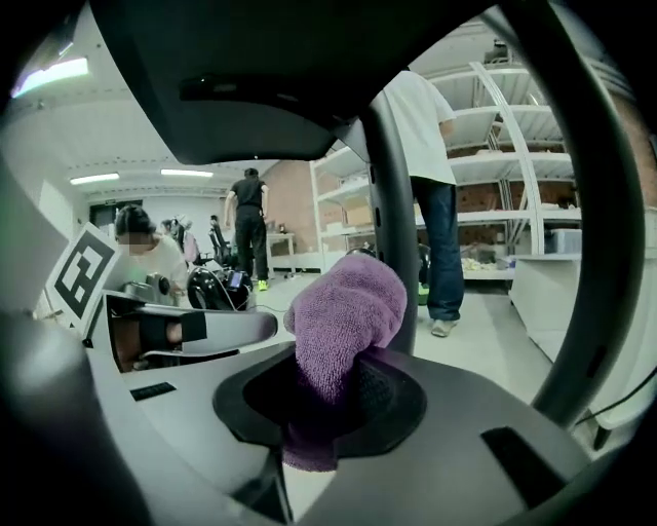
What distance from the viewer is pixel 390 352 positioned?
79 mm

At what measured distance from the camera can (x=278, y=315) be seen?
1.043 m

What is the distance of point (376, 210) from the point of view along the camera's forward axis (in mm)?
168

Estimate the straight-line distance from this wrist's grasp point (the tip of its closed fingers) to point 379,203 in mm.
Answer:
149

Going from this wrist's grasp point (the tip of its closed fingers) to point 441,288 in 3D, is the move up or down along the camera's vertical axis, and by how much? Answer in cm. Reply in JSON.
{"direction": "down", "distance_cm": 5.0}

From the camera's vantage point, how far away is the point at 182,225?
1.794m

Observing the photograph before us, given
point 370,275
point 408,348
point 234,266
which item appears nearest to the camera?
point 370,275

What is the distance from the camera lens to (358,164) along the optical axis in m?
1.748

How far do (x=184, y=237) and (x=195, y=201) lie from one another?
3.363 metres

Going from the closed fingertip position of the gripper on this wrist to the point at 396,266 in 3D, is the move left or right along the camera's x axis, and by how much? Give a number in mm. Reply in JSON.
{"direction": "right", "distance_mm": 85}

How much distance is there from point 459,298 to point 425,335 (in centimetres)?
23.1

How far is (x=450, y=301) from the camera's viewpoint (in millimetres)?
562

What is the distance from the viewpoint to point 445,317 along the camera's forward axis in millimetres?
565

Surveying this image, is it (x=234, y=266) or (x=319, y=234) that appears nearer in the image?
(x=319, y=234)

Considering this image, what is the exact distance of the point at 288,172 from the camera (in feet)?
9.823

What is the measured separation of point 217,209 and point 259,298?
4857 mm

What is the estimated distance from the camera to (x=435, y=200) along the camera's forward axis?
558 mm

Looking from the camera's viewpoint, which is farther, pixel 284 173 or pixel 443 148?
pixel 284 173

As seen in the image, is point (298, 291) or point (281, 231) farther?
point (281, 231)

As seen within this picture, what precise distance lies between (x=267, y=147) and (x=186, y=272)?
38.06 inches

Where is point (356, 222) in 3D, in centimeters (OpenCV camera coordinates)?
(28.4, -37.9, 134.9)

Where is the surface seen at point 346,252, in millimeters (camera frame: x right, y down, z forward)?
(321, -187, 2307)

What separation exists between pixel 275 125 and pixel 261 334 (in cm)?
25.6

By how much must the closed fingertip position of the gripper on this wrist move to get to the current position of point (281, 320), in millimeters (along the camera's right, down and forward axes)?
(-278, 312, 865)

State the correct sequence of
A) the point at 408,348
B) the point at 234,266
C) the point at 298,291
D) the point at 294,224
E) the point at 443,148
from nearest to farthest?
the point at 408,348
the point at 443,148
the point at 298,291
the point at 234,266
the point at 294,224

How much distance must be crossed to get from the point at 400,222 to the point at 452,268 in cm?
60.4

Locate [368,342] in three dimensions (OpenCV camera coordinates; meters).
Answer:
(0.025, 0.046, 0.084)
